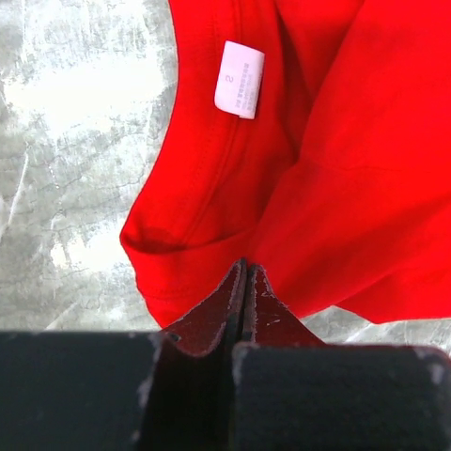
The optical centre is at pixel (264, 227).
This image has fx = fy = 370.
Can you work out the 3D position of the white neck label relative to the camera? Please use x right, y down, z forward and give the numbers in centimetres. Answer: (-1.0, -6.0, 14.5)
